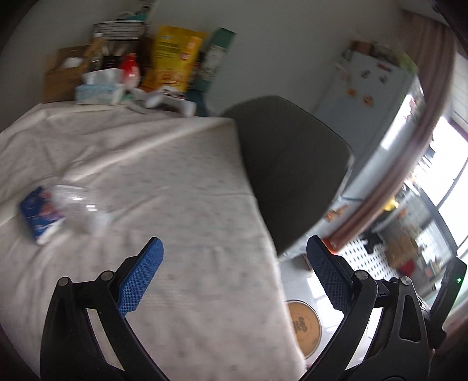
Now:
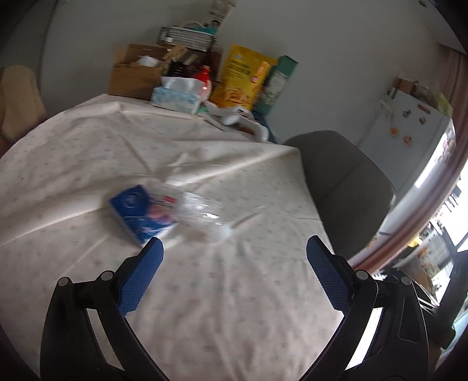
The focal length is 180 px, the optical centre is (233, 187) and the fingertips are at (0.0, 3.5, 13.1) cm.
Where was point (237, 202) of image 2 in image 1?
[136, 186]
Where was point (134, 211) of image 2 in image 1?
[32, 211]
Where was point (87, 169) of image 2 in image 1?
[12, 181]
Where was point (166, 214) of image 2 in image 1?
[54, 210]
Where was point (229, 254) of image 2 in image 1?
[113, 245]
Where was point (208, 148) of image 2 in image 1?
[114, 135]
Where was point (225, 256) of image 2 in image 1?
[108, 248]
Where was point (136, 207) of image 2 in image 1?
[34, 207]
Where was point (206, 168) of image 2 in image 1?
[106, 156]
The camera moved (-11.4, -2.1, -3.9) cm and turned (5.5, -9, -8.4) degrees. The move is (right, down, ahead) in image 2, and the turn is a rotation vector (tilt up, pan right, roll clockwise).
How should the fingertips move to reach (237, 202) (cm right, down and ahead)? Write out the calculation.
In image 1: (136, 186)
Lens distortion: too large to triangulate
Depth by eye ≈ 30.2 cm
Right of the camera = (x - centre x) × depth / focal length = (237 - 233) × 30.2 / 180 = 0.7 cm
Down from the camera = (y - centre y) × depth / focal length = (202 - 187) × 30.2 / 180 = 2.5 cm
Offset = (right, down, depth) - fingertips = (0.7, 2.5, 30.2) - (0.0, 3.5, 13.1) = (0.7, -1.0, 17.1) cm
Is that point where the fingertips would close? no
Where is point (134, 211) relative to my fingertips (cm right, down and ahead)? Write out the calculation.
In image 1: (32, 211)
Lens distortion: too large to triangulate
Depth by eye ≈ 18.3 cm
Right of the camera ≈ -11.4 cm
Down from the camera ≈ 2.7 cm
Offset = (right, down, depth) - fingertips = (-11.4, 2.7, 18.3) - (0.0, 3.5, 13.1) = (-11.4, -0.8, 5.2) cm
Is that point where the fingertips would close? no
